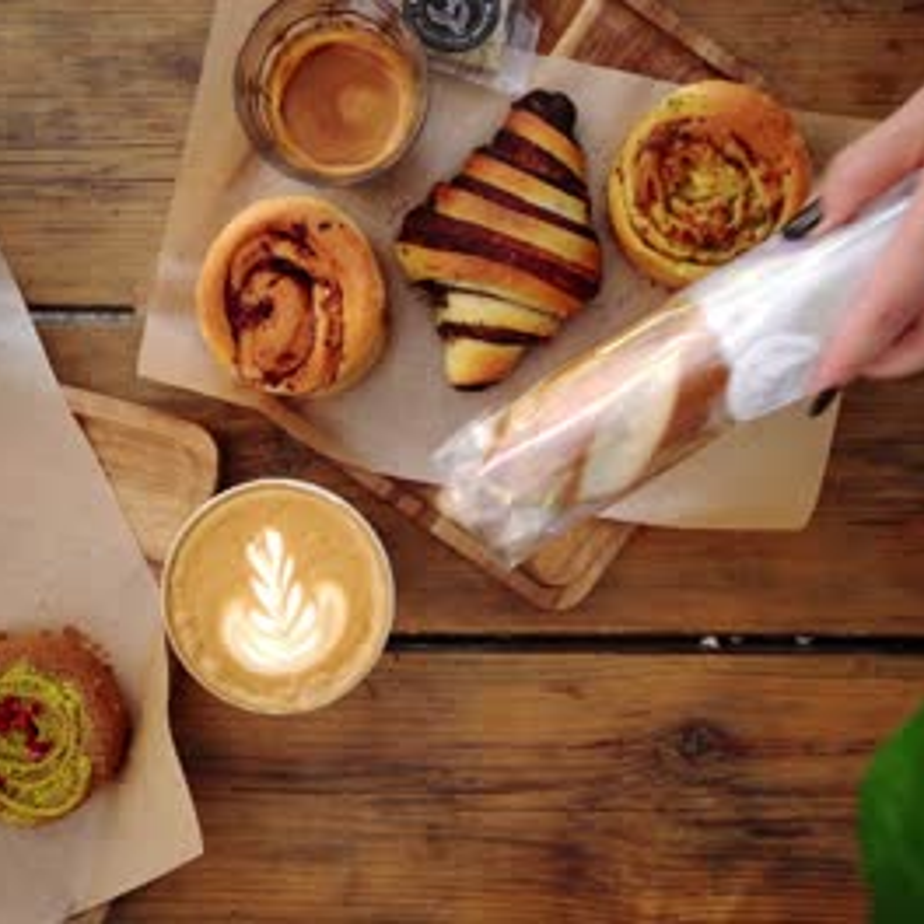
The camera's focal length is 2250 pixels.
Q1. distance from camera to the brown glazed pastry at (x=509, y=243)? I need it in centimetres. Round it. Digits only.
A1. 92

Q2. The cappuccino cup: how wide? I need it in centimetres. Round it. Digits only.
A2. 9

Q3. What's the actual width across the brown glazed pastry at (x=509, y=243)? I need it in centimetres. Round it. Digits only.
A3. 8

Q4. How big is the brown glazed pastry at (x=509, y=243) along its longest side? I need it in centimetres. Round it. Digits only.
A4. 13

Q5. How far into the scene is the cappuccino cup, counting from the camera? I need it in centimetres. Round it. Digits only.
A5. 91

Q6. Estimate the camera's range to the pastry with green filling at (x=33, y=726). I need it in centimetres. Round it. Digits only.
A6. 92

